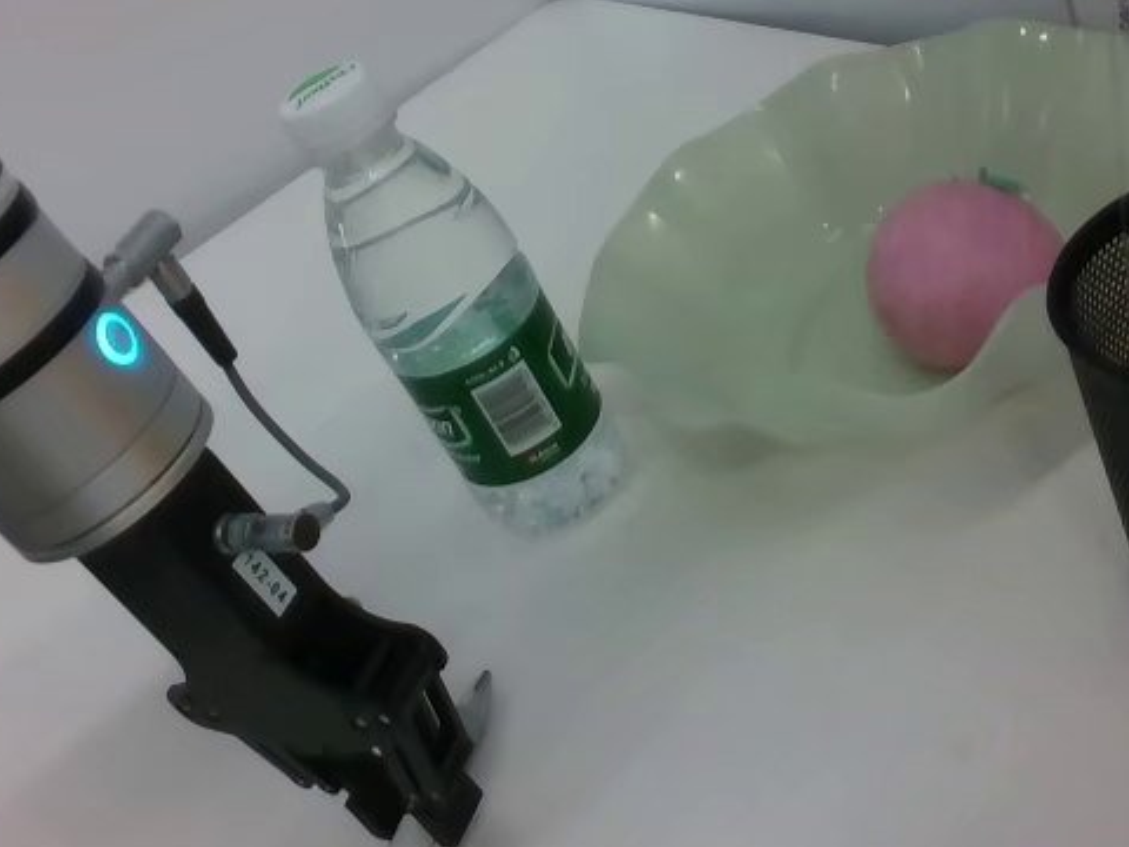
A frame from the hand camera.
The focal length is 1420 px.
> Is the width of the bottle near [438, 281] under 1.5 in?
no
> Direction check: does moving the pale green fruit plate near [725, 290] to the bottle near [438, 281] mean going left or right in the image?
left
